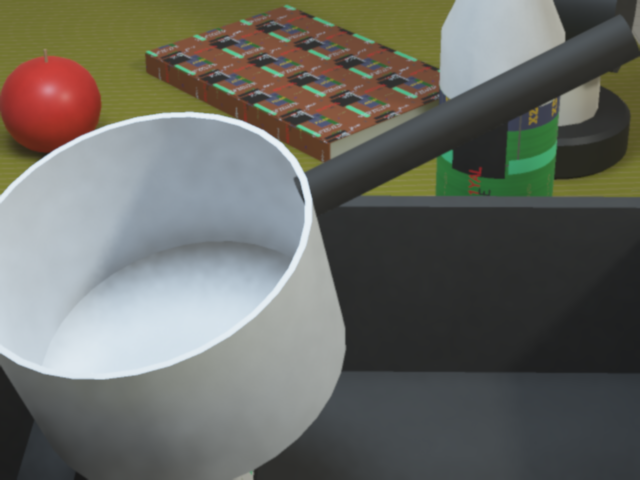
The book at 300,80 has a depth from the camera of fifty-one inches.
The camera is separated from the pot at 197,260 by thirty-three inches.
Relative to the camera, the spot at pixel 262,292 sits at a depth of thirty-two inches.
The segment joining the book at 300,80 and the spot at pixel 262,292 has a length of twenty inches.
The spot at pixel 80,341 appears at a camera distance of thirty-two inches.
